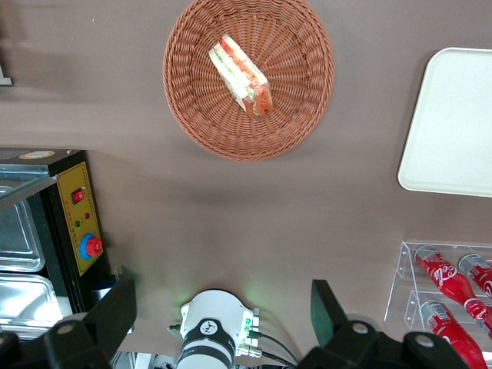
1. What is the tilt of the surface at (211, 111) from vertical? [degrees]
87
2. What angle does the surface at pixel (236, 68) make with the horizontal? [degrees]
45
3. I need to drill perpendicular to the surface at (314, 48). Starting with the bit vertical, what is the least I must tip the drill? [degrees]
58
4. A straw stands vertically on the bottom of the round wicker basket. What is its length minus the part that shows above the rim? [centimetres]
4.4
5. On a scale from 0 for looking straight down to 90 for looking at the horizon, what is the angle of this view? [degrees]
22
